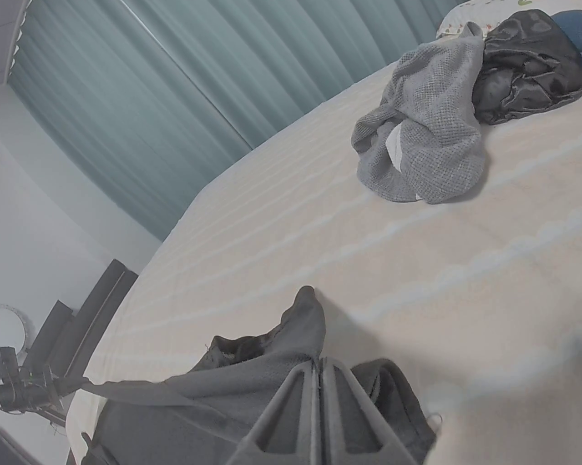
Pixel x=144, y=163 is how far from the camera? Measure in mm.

About 1777 mm.

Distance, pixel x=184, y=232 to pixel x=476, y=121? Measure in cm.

About 91.9 cm.

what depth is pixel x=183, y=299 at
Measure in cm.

About 44.3 cm.

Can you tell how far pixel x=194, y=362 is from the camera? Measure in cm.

About 27.6 cm.

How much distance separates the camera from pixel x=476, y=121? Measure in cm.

About 20.8 cm.

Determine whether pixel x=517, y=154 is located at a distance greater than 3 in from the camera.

Yes.

